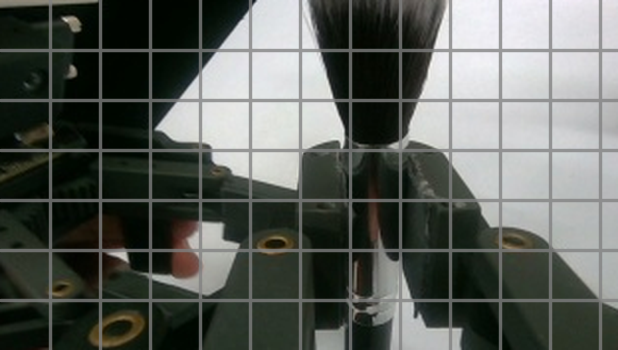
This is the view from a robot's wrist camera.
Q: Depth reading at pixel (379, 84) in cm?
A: approximately 8.0 cm
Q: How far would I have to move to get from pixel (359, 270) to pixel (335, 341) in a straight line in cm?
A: approximately 13.3 cm
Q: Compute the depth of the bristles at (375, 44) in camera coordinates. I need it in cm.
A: approximately 7.7 cm
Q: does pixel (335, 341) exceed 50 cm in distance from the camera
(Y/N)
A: N
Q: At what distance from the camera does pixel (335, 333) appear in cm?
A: approximately 21.4 cm
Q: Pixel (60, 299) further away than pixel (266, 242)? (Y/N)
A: Y
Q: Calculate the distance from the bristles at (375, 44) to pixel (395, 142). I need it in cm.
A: approximately 2.1 cm
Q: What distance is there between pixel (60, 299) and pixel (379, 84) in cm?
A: approximately 8.4 cm
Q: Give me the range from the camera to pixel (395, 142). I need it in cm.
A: approximately 8.8 cm
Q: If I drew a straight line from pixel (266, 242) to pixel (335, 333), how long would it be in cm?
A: approximately 15.5 cm
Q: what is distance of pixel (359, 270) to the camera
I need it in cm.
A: approximately 9.4 cm
